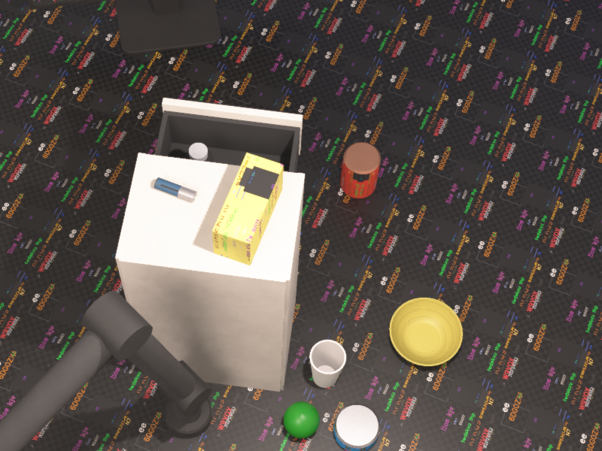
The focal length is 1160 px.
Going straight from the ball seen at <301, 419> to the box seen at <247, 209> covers 0.55 m.
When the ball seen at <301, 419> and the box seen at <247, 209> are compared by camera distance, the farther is the ball.
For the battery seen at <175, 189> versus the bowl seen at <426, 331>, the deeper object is the bowl.
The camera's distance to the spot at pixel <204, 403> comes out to 2.14 m.
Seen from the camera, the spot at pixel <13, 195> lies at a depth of 2.36 m.
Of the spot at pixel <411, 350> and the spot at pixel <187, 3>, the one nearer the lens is the spot at pixel <411, 350>.
